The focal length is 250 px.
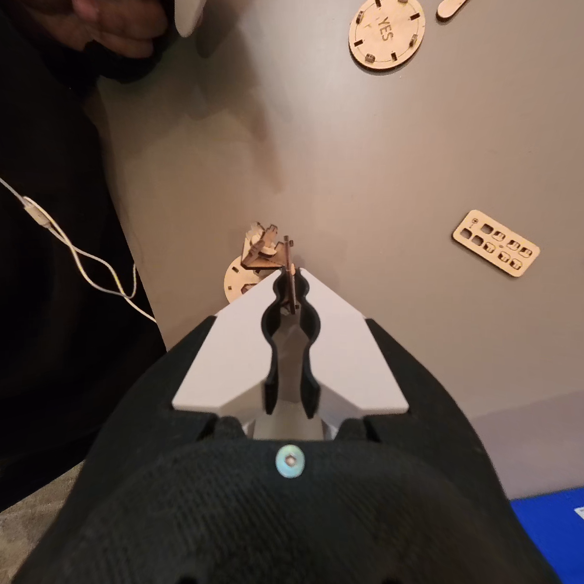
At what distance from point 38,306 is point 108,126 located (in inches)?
6.62

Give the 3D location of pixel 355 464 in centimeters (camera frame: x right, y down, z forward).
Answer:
(1.3, 3.5, 4.9)

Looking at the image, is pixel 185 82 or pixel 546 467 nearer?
pixel 546 467

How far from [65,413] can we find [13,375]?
71mm

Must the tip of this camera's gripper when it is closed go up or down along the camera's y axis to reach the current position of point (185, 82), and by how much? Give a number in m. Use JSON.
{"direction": "up", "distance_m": 0.164}

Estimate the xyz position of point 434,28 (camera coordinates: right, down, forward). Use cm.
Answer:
(10.2, -18.9, 17.6)

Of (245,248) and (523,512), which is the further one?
(523,512)

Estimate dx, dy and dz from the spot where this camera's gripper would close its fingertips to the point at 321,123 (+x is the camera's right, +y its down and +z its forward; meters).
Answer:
(0.023, -0.118, 0.040)

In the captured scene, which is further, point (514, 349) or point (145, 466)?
point (514, 349)

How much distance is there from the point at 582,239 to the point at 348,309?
7.64 inches

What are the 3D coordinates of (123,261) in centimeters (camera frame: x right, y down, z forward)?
(-15.8, -2.9, 23.0)

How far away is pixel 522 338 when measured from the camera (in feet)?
0.580

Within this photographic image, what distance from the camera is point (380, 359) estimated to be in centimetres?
7.7

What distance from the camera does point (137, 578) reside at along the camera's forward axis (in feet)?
0.120

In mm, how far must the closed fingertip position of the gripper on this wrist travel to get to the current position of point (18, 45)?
240

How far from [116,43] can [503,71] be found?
0.281m

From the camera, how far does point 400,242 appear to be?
18.8cm

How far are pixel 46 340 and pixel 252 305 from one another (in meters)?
0.195

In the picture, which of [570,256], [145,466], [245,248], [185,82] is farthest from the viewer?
[185,82]

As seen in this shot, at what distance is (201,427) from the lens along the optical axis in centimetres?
5.9

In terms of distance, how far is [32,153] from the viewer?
0.174 metres

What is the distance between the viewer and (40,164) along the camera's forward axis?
0.178 m

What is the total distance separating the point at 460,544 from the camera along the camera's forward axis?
4.0cm

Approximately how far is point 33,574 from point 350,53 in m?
0.284

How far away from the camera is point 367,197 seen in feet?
0.623

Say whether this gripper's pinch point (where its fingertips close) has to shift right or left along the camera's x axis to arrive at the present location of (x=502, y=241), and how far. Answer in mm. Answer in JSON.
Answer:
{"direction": "right", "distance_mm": 149}

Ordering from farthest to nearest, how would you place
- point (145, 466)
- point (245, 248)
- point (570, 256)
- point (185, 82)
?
point (185, 82) > point (570, 256) > point (245, 248) > point (145, 466)
